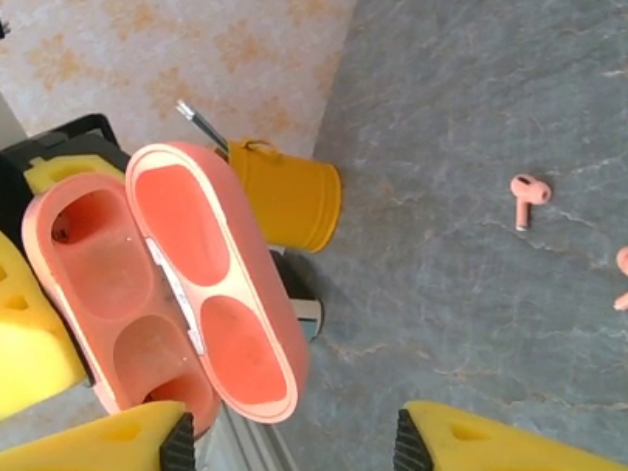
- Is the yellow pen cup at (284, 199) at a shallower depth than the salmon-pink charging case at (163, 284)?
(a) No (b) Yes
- (a)
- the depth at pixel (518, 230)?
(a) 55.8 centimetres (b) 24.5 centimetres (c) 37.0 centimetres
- (c)
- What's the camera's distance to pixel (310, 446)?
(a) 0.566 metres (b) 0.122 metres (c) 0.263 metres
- (a)
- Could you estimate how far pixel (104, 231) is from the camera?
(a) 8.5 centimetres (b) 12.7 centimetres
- (b)
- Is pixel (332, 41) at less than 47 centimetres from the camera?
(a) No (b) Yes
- (a)
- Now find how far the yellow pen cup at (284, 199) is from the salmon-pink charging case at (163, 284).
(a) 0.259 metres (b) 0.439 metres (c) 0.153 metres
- (b)
